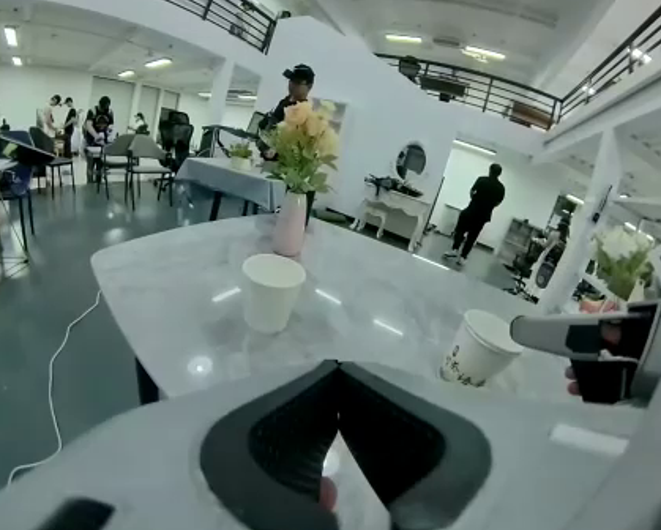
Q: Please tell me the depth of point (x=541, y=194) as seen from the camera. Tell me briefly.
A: The distance from the camera to point (x=541, y=194) is 431.7 centimeters.
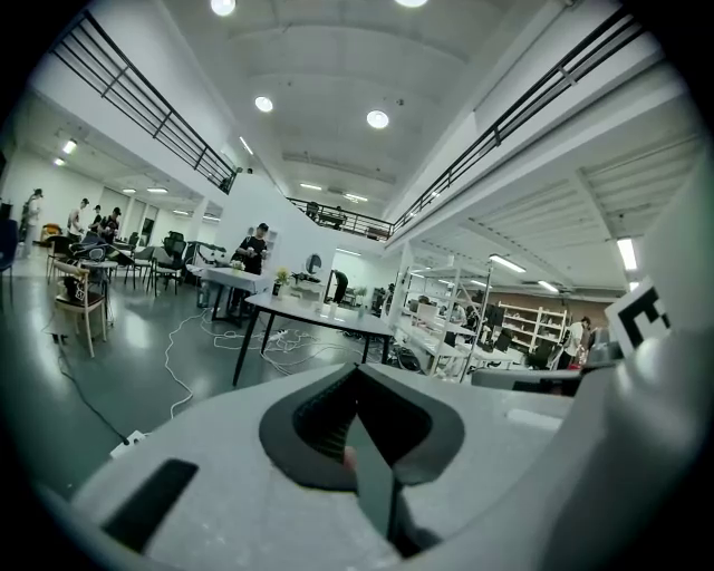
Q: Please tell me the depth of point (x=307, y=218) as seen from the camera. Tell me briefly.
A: The distance from the camera to point (x=307, y=218) is 486.5 centimeters.
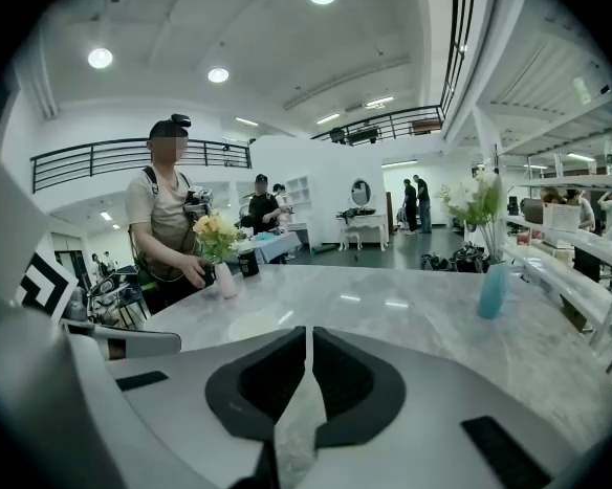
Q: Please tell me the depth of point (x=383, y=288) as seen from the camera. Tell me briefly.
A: The distance from the camera to point (x=383, y=288) is 43.1 centimeters.
